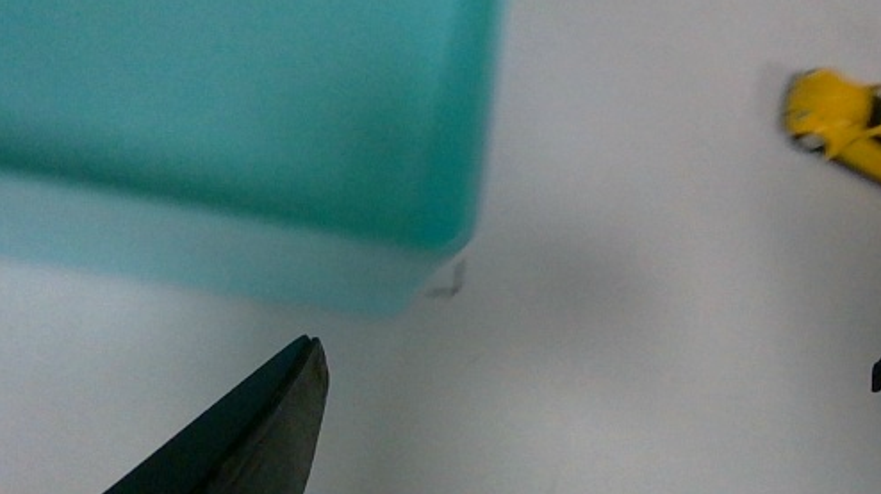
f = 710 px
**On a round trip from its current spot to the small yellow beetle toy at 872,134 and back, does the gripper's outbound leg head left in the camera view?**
No.

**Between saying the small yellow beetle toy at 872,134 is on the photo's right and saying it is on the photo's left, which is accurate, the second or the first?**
The first.

